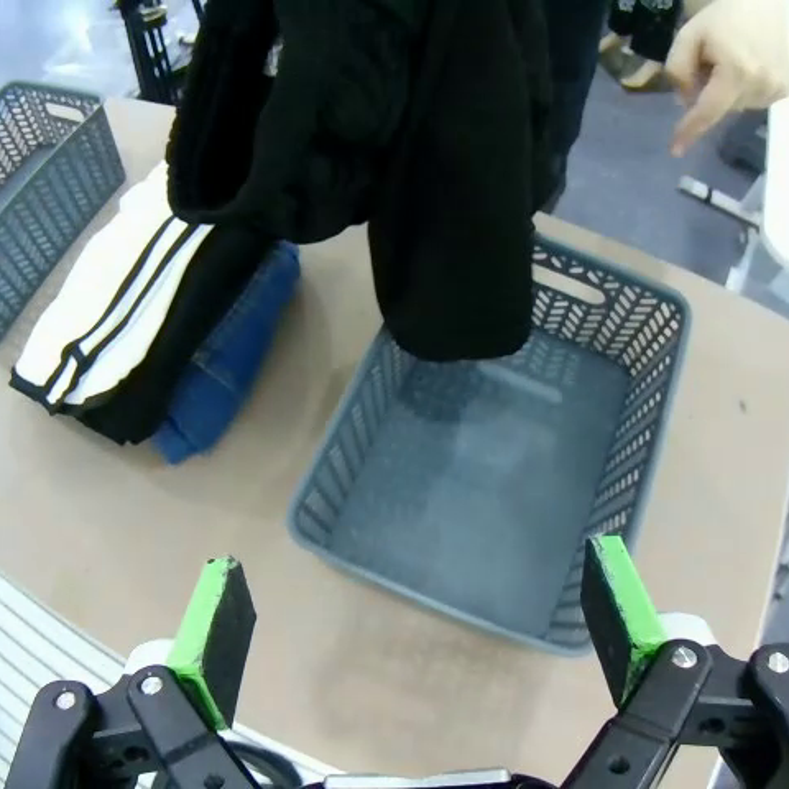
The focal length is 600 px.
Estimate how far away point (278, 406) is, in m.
0.537
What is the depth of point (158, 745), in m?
0.076
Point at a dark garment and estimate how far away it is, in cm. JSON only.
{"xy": [127, 411], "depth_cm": 42.1}
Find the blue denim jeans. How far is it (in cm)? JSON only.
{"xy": [219, 378], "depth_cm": 48.9}
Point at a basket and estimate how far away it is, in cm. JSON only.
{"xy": [461, 484], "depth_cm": 51.8}
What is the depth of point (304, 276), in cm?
59.3
